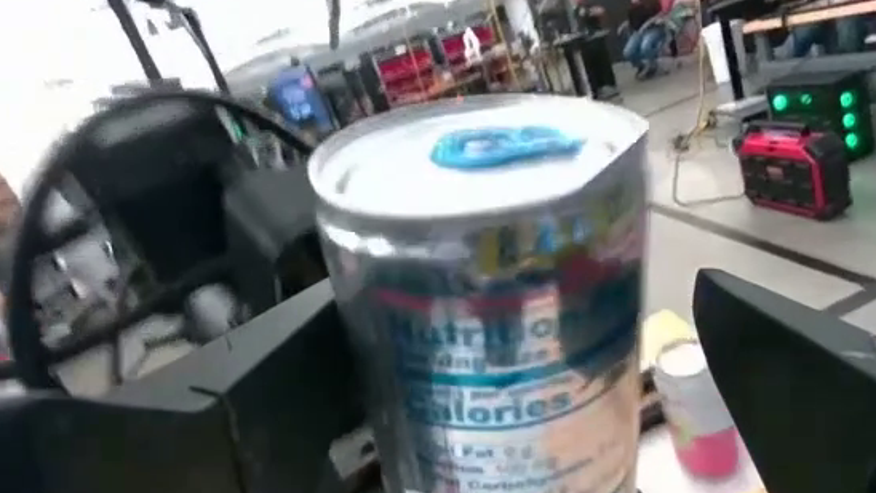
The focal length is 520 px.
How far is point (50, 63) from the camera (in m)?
2.788
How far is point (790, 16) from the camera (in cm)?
218.7
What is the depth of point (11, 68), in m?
2.713
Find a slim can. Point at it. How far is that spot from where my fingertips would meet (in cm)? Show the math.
Where the fingertips would meet: at (531, 301), depth ≈ 10.9 cm
Slim can: at (467, 284), depth ≈ 7.4 cm
Forward = object depth − fingertip depth = 7.4 − 10.9 = -3.5 cm
Right of the fingertips ≈ -1.2 cm
Down from the fingertips ≈ -0.8 cm
Total distance = √(forward² + right² + down²) = √((-3.5)² + (-1.2)² + (-0.8)²) = 3.8 cm
